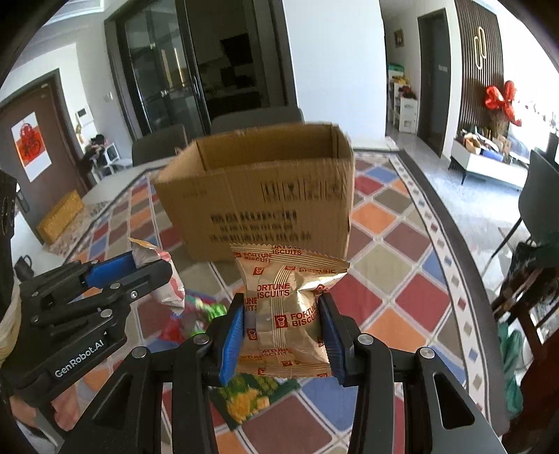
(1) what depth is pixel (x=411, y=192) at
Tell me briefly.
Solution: 38.8cm.
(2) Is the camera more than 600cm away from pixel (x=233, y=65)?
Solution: no
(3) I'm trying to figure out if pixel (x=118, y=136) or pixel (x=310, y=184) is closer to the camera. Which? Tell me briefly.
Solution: The closer one is pixel (x=310, y=184).
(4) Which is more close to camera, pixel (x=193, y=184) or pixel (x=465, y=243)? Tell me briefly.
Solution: It's pixel (x=193, y=184).
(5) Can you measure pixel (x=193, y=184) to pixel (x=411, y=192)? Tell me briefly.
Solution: About 40.8cm apart.
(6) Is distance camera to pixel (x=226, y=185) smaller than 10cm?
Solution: no
